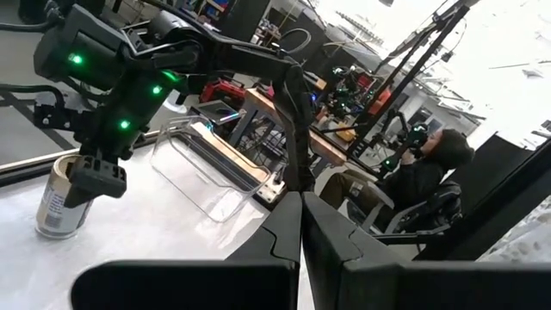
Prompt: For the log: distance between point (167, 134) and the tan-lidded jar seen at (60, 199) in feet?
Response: 1.4 ft.

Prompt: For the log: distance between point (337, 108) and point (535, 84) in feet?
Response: 10.9 ft.

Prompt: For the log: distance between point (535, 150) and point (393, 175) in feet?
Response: 4.6 ft.

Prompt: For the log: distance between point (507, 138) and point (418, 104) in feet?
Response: 4.2 ft.

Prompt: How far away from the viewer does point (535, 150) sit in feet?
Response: 1.9 ft.

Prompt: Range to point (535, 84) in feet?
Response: 12.4 ft.

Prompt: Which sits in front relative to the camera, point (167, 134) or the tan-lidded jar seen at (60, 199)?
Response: The tan-lidded jar seen at (60, 199).

